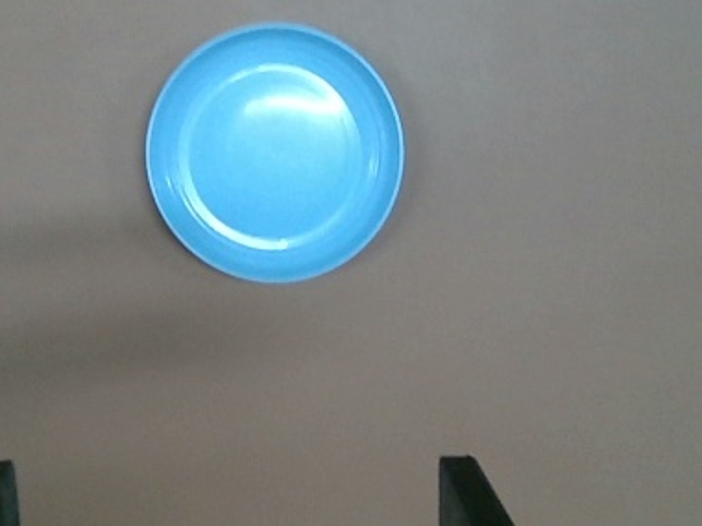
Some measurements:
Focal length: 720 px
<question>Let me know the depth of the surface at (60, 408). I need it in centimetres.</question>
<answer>58.2 cm</answer>
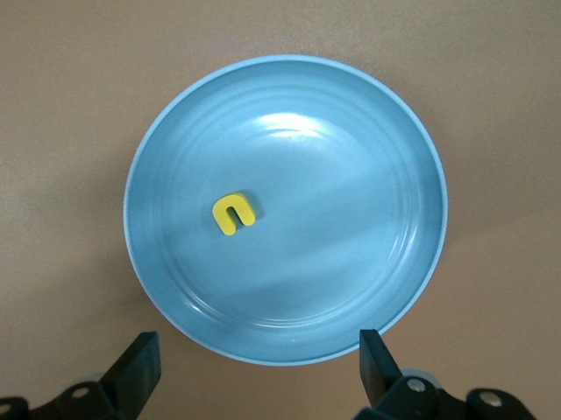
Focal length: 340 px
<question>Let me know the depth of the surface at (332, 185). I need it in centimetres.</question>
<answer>22.3 cm</answer>
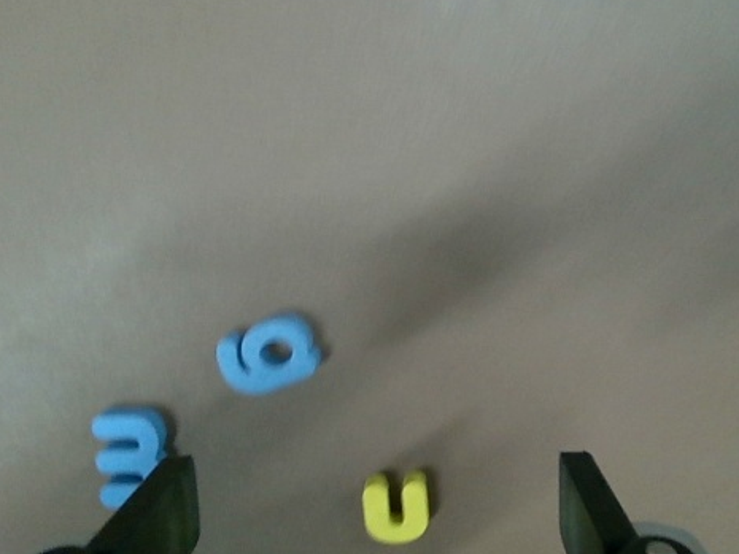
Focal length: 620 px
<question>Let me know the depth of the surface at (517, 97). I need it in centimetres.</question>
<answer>20.0 cm</answer>
